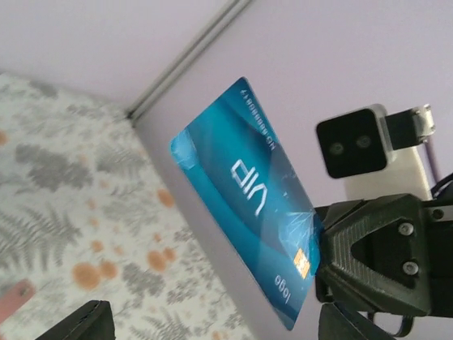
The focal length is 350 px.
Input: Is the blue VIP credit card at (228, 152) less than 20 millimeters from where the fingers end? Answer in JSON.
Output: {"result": false}
